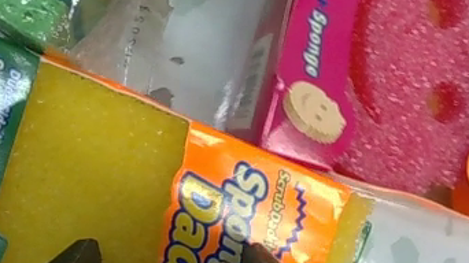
Sweeping right in the camera image, does the gripper travel toward or away from the magenta Scrub Mommy pack located at [410, 92]?
Toward

To push the orange Sponge Daddy pack located at [163, 230] toward the magenta Scrub Mommy pack located at [410, 92], should I put my hand on the right or left side of the orange Sponge Daddy pack located at [163, 230], as seen from the camera?
Left

Which way, right or left, is the correct direction to pan the camera to centre the orange Sponge Daddy pack located at [163, 230]?
Left

